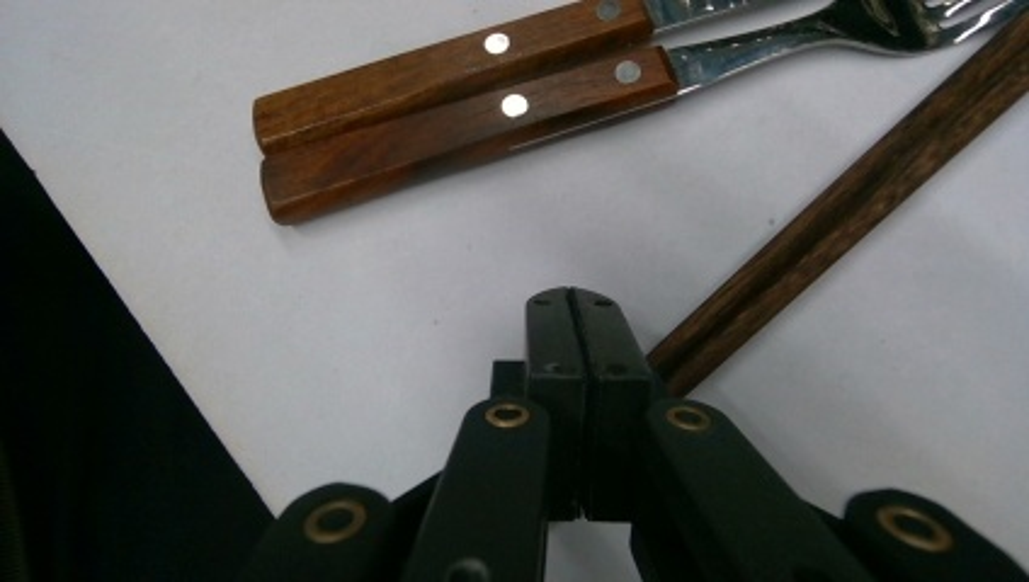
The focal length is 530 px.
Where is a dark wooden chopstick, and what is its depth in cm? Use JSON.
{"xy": [850, 207], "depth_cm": 11.4}
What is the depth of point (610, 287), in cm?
11.6
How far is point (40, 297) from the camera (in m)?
0.14
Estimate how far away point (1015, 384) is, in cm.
10.1
